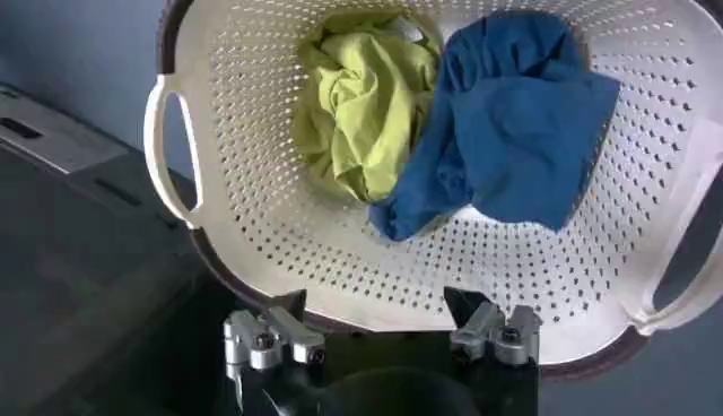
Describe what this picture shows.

A two-fingered gripper is poised at the edge of a white perforated basket with dark trim that holds a crumpled yellow-green cloth item and a blue one.

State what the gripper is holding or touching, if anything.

The gripper's jaws are open and it isn't holding anything.

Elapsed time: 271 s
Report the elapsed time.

271 seconds

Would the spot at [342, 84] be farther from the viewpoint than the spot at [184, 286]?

no

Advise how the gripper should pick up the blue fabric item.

Pinch a raised fold of the fabric and lift it slowly so it doesn't snag or drag other items along.

